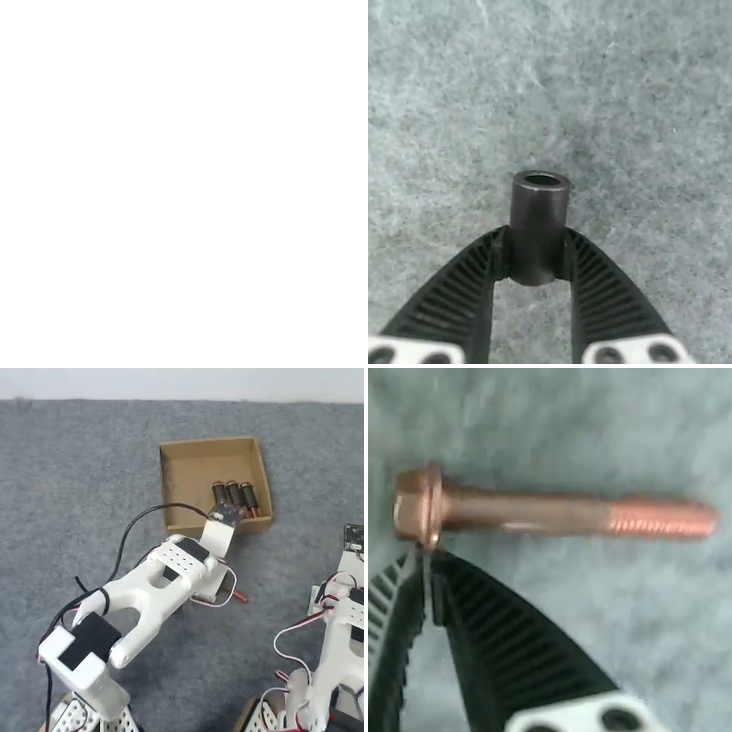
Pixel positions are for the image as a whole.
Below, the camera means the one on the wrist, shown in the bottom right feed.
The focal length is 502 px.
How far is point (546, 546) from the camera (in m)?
0.12
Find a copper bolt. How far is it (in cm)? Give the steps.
Location: (556, 514)
Edges: (394, 506), (711, 506)
Apparent size = 711 - 394 = 317 px
True size ≈ 7.0 cm
Distance from the camera = focal length × true size / apparent size = 502 × 7.0 / 317 = 11.1 cm
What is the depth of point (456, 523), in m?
0.11
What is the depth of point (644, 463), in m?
0.11
